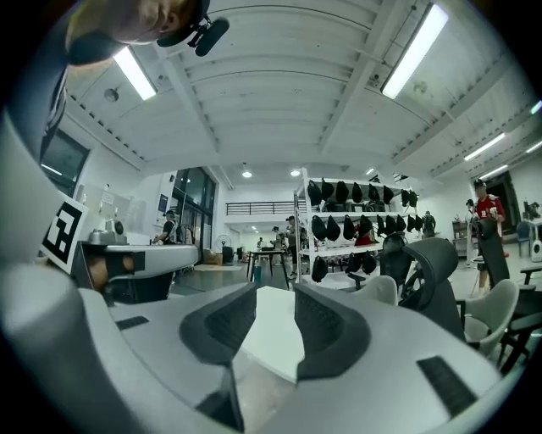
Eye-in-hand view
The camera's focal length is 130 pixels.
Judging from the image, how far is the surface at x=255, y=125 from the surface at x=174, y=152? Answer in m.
1.77m
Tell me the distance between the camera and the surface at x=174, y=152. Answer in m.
2.10m
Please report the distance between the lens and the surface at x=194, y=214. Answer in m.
5.09m
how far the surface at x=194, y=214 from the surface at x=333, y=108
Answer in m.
5.82m
